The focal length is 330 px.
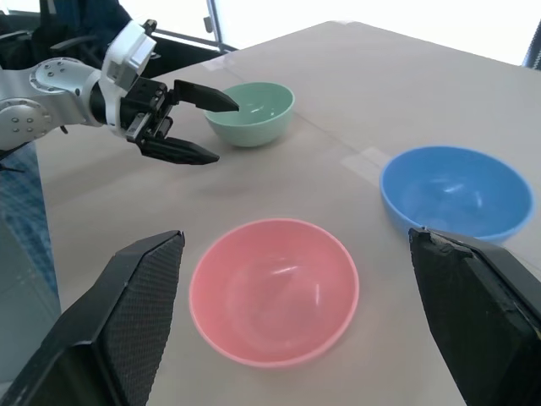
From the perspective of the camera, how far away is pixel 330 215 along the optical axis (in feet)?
1.23

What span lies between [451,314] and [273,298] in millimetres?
242

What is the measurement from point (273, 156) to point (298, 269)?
7.62 inches

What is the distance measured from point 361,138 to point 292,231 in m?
0.23

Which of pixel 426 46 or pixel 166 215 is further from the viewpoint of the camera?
pixel 426 46

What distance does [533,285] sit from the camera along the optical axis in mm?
63

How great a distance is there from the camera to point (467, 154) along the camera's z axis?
1.150 ft

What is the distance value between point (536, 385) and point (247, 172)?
40.4cm

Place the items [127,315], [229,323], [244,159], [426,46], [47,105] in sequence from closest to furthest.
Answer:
[127,315], [229,323], [47,105], [244,159], [426,46]

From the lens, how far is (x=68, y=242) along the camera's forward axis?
38.9cm

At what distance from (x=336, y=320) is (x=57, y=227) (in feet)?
1.16

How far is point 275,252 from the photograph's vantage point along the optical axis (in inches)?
12.65

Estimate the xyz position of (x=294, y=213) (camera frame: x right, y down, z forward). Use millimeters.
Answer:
(34, 12, 383)

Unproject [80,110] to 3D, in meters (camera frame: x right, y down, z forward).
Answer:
(-0.202, -0.101, 0.358)

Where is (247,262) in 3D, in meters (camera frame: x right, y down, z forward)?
(-0.017, 0.056, 0.310)

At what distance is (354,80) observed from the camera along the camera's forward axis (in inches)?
23.76

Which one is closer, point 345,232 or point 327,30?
point 345,232

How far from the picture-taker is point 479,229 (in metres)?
0.32

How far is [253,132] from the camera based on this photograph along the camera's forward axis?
0.45 m

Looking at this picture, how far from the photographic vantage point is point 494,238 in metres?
0.27

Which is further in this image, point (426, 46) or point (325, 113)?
point (426, 46)

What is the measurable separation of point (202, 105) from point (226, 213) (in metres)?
0.14

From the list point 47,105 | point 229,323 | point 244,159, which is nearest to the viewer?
point 229,323
